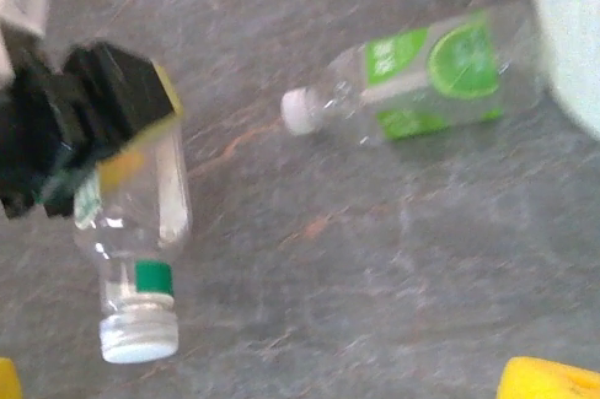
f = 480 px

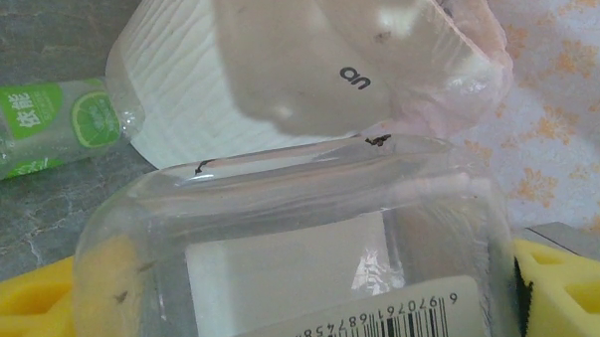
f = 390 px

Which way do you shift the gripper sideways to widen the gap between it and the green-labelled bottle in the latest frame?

right

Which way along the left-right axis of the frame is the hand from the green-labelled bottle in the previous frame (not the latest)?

left

